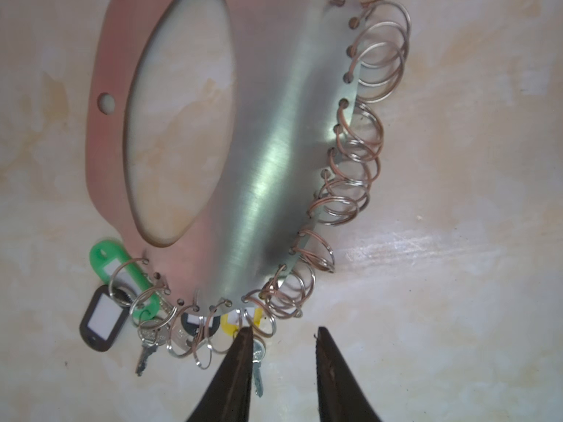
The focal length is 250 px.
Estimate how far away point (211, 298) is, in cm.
13.7
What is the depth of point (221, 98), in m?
0.116
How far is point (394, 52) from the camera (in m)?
0.107
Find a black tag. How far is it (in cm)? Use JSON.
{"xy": [104, 317], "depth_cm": 14.4}
